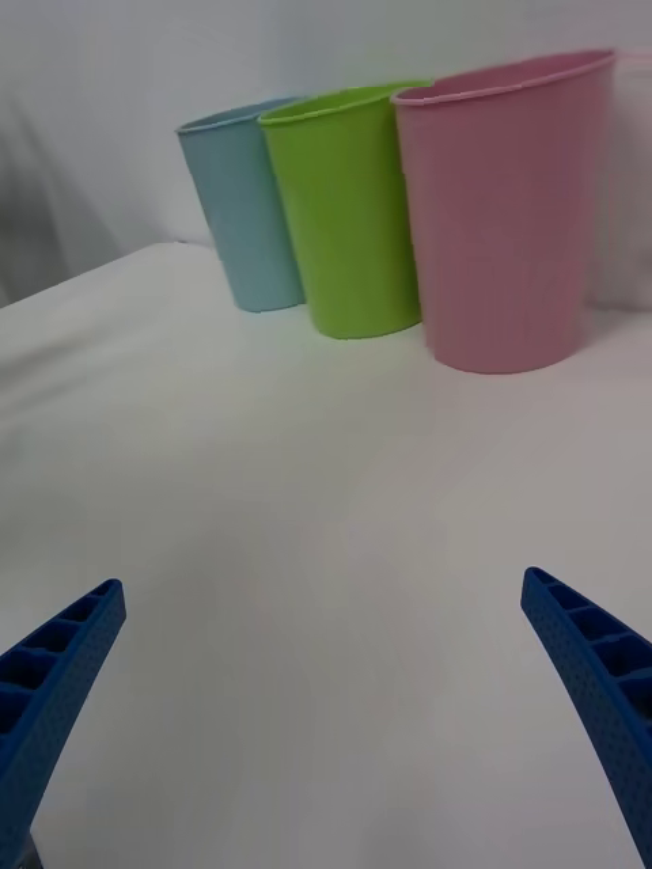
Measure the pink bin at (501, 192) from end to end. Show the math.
True size ≈ 26.1 cm
Opposite edges: (502, 66), (544, 365)
Apparent size = √((544 - 502)² + (365 - 66)²) = 302 px
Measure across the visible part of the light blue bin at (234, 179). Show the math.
True size ≈ 26.6 cm
Opposite edges: (232, 109), (278, 309)
Apparent size = √((278 - 232)² + (309 - 109)²) = 205 px
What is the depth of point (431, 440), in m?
0.420
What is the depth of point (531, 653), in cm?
26.8
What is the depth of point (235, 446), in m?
0.469
